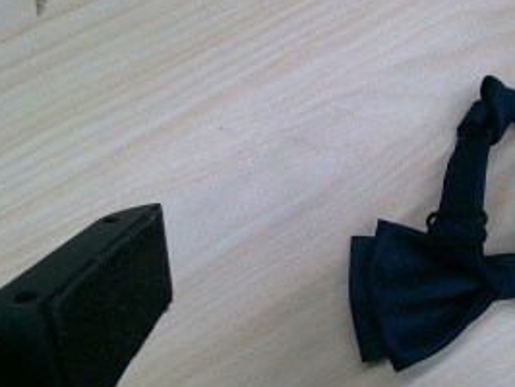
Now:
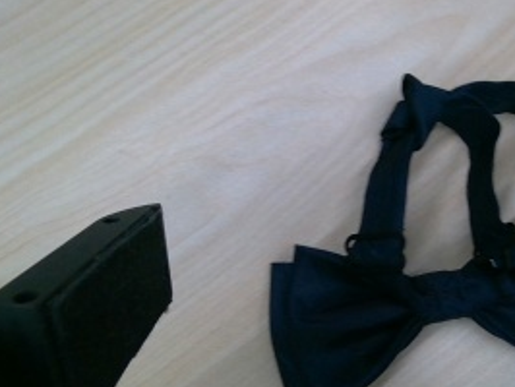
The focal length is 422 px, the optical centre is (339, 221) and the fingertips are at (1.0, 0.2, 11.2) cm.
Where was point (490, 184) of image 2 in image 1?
out of view
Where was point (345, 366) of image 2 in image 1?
[419, 332]
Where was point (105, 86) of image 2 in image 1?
[210, 70]
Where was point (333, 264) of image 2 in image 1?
[413, 238]
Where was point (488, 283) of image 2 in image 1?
out of view
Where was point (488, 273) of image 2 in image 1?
out of view
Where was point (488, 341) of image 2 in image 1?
out of view
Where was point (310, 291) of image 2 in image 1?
[390, 261]
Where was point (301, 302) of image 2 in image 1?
[380, 271]
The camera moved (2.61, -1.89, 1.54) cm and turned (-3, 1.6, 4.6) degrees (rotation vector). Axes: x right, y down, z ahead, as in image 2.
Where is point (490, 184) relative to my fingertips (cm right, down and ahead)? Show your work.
Match in image 1: out of view, so can't triangulate
Estimated depth ≈ 16.0 cm
Right of the camera = (x − centre x) × depth ÷ focal length = (490 − 339) × 16.0 ÷ 422 = 5.7 cm
Down from the camera = (y − centre y) × depth ÷ focal length = (184 − 221) × 16.0 ÷ 422 = -1.4 cm
Offset = (right, down, depth) − fingertips = (5.7, -1.4, 16.0) − (1.0, 0.2, 11.2) = (4.7, -1.6, 4.8) cm
Would closing now pinch that exact spot? no
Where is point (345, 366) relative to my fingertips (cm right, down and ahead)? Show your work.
Match in image 1: (419, 332)
Lens distortion: small
Corrected for the turn = (419, 332) rotated by (3, -1.6, -4.6) degrees = (414, 302)
Shift in x = 414 − 345 = 69 px
Pixels from centre = 414 − 339 = 75 px
Depth = (focal length × move right − pixels from centre × move ahead) ÷ shift = (422 × 2.61 − 75 × 1.54) ÷ 69 = (1101.42 − 115.5) ÷ 69 = 985.92 ÷ 69 = 14.3 cm
Right of the camera = (x − centre x) × depth ÷ focal length = (345 − 339) × 14.3 ÷ 422 = 0.2 cm
Down from the camera = (y − centre y) × depth ÷ focal length = (366 − 221) × 14.3 ÷ 422 = 4.9 cm
Offset = (right, down, depth) − fingertips = (0.2, 4.9, 14.3) − (1.0, 0.2, 11.2) = (-0.8, 4.7, 3.1) cm
Would closing now pinch that exact spot? no
